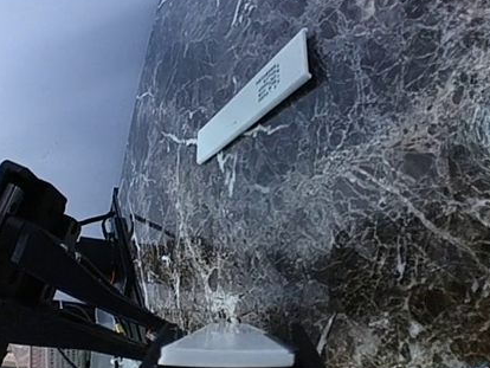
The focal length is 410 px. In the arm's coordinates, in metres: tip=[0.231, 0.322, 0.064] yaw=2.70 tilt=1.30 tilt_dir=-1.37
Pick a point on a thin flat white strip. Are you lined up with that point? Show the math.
Thin flat white strip: pixel (255, 97)
Spot straight below the gripper: (394, 326)
Gap right in the picture ≈ -0.082 m
Gap up in the picture ≈ 0.126 m
Picture right, in the arm's axes = (cos(yaw), sin(yaw)) = (cos(2.70), sin(2.70)) = (-0.904, 0.427)
Picture up, in the arm's axes = (-sin(yaw), cos(yaw)) = (-0.427, -0.904)
Move = gap right * picture right + gap up * picture up = -0.082 * (-0.904, 0.427) + 0.126 * (-0.427, -0.904) = (0.020, -0.149) m
New position = tip + move = (0.231, 0.322) + (0.020, -0.149) = (0.251, 0.173) m
Length of the move = sqrt(0.020^2 + (-0.149)^2) = 0.150 m
Lined up (within 0.02 m)? 0.150 >= 0.02, so no
